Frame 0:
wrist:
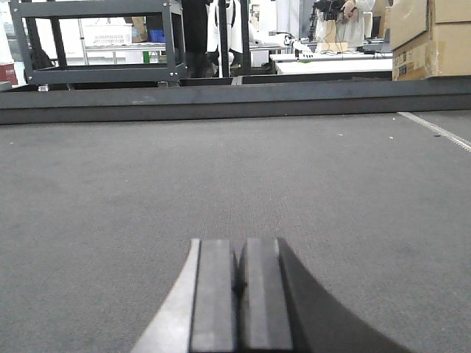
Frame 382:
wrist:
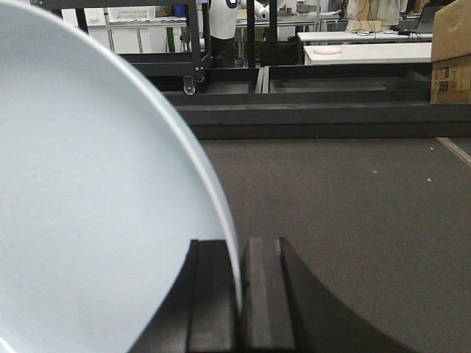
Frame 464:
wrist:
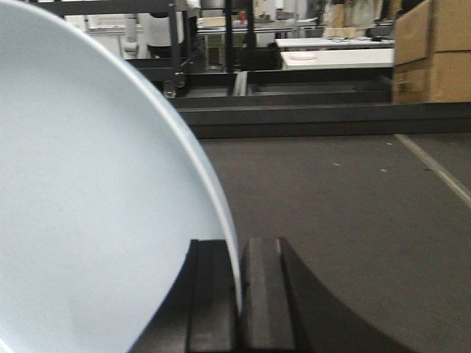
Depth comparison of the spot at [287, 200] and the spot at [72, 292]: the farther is the spot at [287, 200].
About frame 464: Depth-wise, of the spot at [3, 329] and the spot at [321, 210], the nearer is the spot at [3, 329].
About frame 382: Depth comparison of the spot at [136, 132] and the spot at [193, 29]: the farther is the spot at [193, 29].
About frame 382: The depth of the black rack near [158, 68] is 161.8 centimeters.
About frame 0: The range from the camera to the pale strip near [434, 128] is 77.2 centimeters.
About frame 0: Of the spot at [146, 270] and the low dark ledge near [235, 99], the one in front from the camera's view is the spot at [146, 270].
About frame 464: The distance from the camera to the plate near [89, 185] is 15.8 centimeters.
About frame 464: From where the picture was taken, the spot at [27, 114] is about 15.8 centimeters away.
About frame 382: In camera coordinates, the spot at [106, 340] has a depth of 15.5 centimeters.
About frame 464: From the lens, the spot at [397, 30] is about 114.4 centimeters away.
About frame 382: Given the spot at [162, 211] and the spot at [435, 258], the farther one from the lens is the spot at [435, 258].
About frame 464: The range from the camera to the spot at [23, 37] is 13.1 centimeters.
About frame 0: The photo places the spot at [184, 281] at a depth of 9.3 centimeters.
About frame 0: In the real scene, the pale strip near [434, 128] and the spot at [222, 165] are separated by 47.0 centimeters, point to point.
